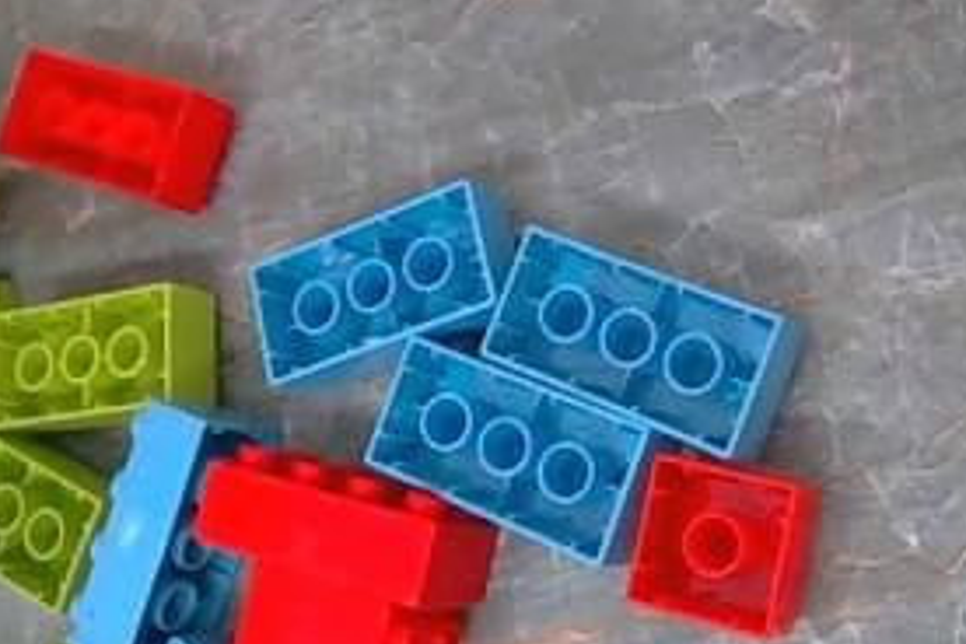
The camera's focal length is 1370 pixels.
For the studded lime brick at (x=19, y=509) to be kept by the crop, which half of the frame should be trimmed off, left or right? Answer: Right
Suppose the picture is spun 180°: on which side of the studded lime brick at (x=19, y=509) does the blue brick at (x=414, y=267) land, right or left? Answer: Left
